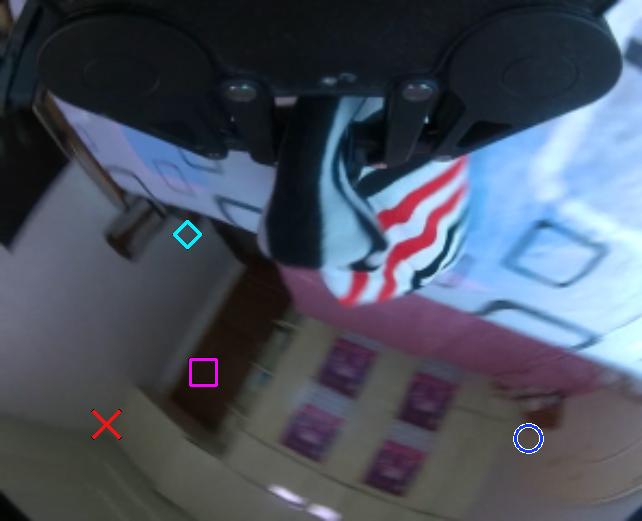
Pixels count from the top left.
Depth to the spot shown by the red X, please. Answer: Depth: 2.01 meters.
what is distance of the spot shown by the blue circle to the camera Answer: It's 1.35 meters away.
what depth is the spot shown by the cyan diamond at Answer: 2.66 meters.
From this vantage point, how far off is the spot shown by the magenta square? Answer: Roughly 2.88 meters from the viewpoint.
